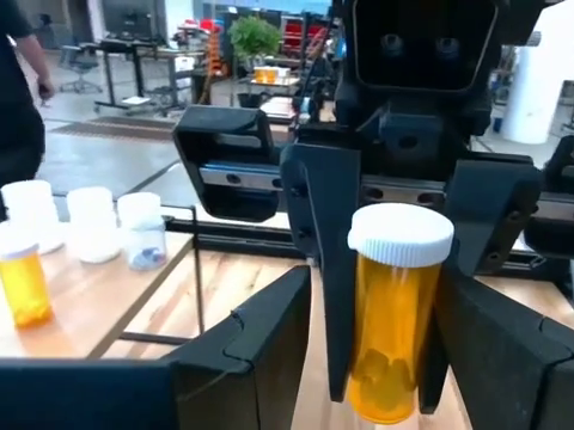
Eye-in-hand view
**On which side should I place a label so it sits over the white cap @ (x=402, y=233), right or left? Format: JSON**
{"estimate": "right"}

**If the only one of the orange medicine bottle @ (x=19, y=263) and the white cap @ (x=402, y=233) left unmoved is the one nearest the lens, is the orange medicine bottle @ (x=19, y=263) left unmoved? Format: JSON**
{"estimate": "no"}

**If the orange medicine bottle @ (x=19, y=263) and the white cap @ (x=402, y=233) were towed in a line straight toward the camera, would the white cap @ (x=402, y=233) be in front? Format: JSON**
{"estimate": "yes"}

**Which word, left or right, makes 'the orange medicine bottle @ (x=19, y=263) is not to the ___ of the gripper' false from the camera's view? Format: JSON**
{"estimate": "left"}

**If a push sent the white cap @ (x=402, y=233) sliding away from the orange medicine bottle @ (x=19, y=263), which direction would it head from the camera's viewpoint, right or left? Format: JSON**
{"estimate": "right"}

